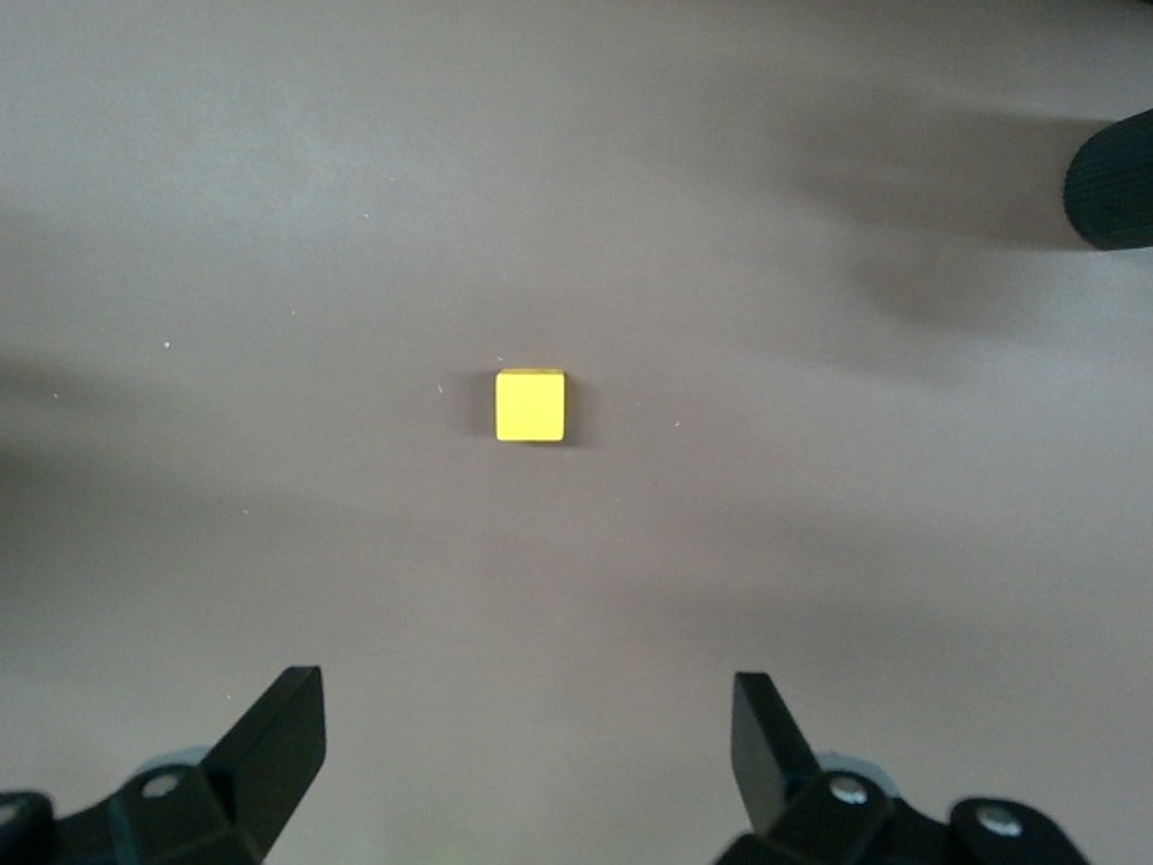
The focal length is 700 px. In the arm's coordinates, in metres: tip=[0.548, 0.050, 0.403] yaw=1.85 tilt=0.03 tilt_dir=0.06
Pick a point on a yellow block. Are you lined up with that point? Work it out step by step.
Yellow block: pixel (530, 408)
Spot straight below the gripper: (565, 437)
Offset right in the image ≈ -0.025 m
Offset up in the image ≈ 0.030 m
Image right, in the arm's axes = (cos(yaw), sin(yaw)) = (cos(1.85), sin(1.85)) = (-0.276, 0.961)
Image up, in the arm's axes = (-sin(yaw), cos(yaw)) = (-0.961, -0.276)
Move = offset right · image right + offset up · image up = -0.025 · (-0.276, 0.961) + 0.030 · (-0.961, -0.276) = (-0.022, -0.032) m
Goal = tip + move = (0.548, 0.050) + (-0.022, -0.032) = (0.526, 0.018) m
Distance to move = √((-0.022)² + (-0.032)²) = 0.039 m
Lined up (within 0.02 m)? 0.039 ≥ 0.02, so no
